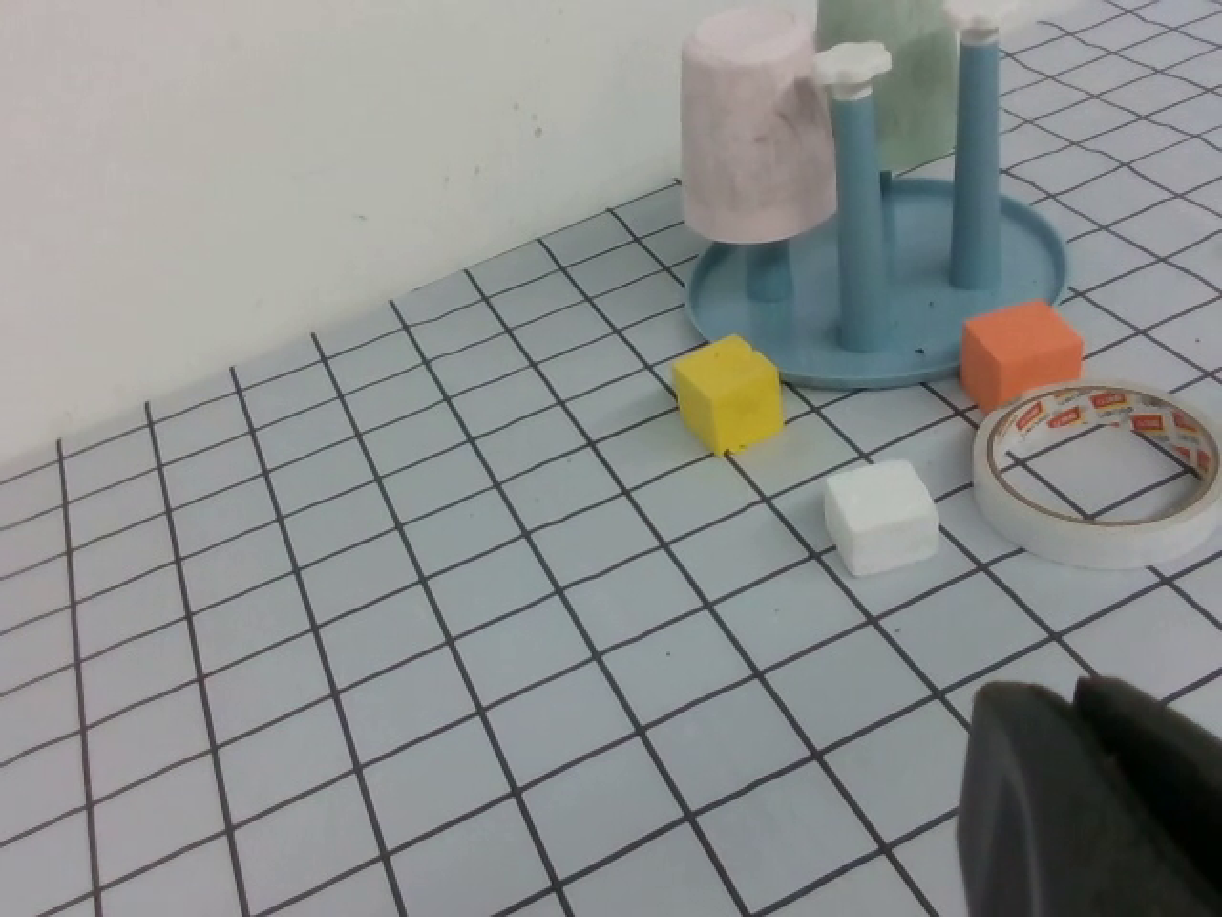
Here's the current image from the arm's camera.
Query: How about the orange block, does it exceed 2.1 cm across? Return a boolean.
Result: true
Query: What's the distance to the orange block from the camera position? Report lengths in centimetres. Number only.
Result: 48.0
